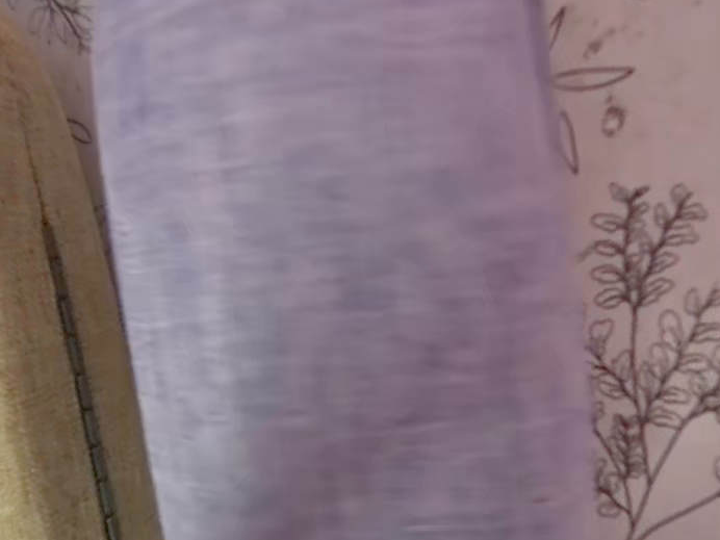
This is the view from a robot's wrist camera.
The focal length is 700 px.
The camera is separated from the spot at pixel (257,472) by 9.2 cm.
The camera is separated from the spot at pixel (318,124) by 8.8 cm.
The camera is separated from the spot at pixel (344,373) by 8.9 cm.
